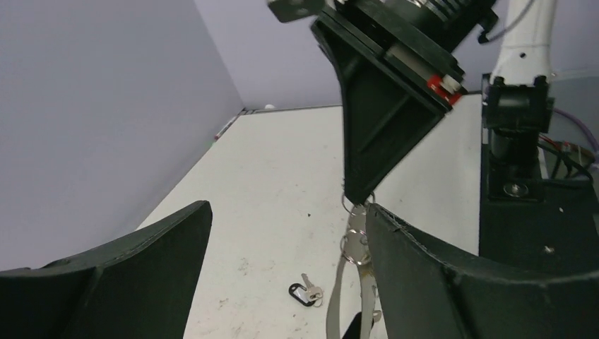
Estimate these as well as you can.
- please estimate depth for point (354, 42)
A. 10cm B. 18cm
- B
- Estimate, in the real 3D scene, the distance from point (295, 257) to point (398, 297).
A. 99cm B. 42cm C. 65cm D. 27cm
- B
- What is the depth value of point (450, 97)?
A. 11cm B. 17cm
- B
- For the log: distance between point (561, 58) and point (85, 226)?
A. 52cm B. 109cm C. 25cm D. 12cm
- B
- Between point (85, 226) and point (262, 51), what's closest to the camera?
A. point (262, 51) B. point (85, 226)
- B
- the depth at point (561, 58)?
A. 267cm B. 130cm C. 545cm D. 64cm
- D
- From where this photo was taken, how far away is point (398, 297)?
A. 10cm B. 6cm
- A
